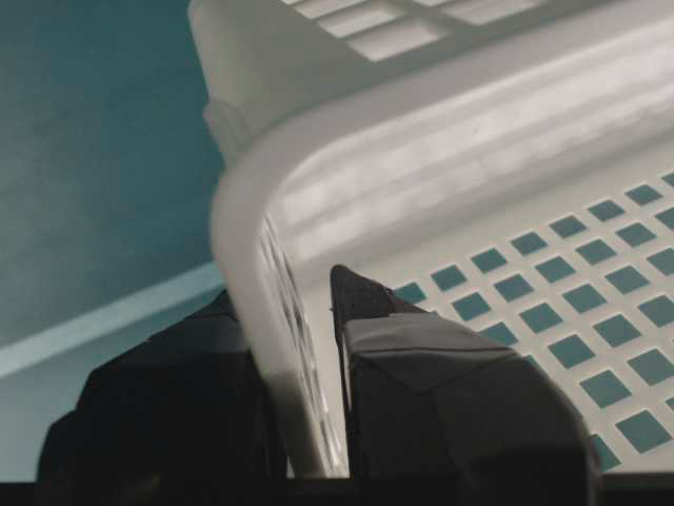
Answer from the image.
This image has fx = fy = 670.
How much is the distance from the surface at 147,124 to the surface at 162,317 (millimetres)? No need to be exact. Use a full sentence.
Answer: Going straight from the surface at 147,124 to the surface at 162,317 covers 86 millimetres.
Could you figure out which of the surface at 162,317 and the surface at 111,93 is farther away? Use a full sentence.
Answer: Seen from the camera, of the surface at 162,317 and the surface at 111,93 the further one is the surface at 162,317.
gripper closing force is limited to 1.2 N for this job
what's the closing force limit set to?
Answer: 1.2 N
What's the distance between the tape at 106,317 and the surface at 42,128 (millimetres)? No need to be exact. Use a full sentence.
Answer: The surface at 42,128 lies at a distance from the tape at 106,317 of about 84 millimetres.
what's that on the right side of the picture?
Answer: it's a white plastic basket with rows of square holes.
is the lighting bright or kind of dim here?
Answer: kind of dim
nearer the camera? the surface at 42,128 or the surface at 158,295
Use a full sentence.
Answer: Of the surface at 158,295 and the surface at 42,128, the one nearer the lens is the surface at 42,128.
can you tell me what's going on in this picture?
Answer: a dark two-fingered gripper has its fingers on either side of the wall of a white plastic basket, over a blue-green surface with a pale stripe.
